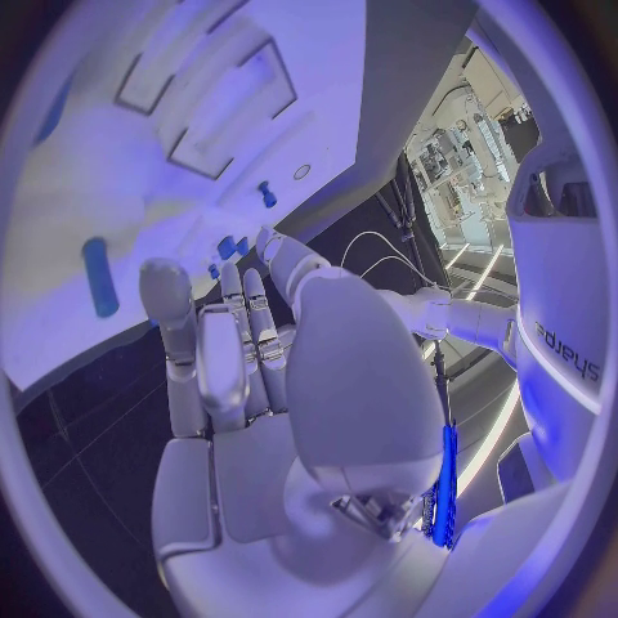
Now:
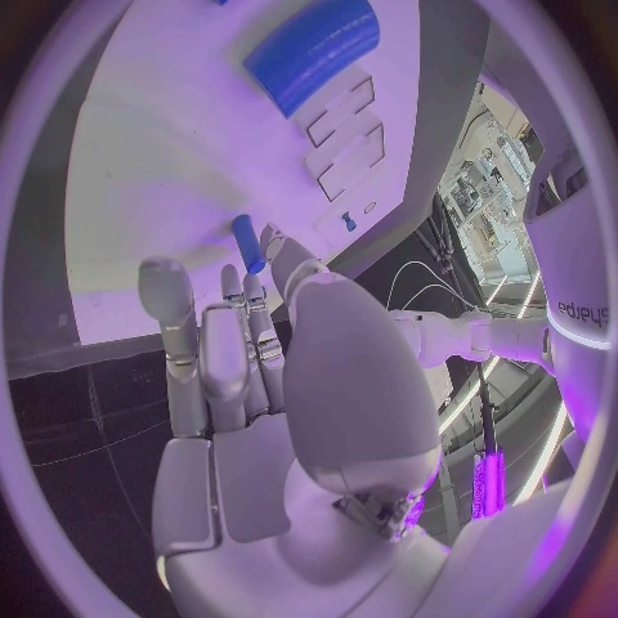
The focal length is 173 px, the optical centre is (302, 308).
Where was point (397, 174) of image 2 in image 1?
[340, 129]
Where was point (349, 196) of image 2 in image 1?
[264, 161]
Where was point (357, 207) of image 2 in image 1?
[280, 176]
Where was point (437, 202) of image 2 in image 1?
[402, 166]
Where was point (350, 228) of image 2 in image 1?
[270, 203]
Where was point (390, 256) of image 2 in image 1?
[346, 219]
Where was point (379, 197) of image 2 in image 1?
[315, 159]
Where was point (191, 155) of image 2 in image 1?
out of view
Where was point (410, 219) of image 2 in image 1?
[367, 182]
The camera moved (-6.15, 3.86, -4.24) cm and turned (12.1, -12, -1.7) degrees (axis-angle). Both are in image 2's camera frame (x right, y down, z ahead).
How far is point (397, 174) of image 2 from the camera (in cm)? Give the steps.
In image 1: (340, 129)
Lens distortion: too large to triangulate
Depth ≈ 20.3 cm
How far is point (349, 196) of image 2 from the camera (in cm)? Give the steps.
In image 1: (264, 161)
Lens distortion: too large to triangulate
Depth ≈ 19.4 cm
